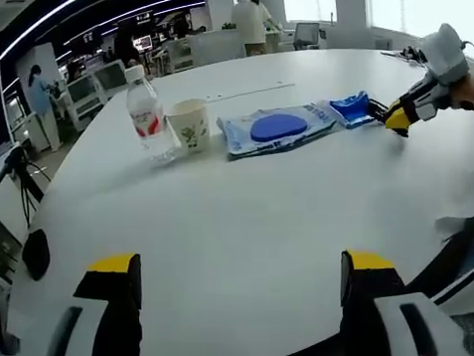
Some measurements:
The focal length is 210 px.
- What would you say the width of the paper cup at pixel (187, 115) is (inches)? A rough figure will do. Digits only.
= 2
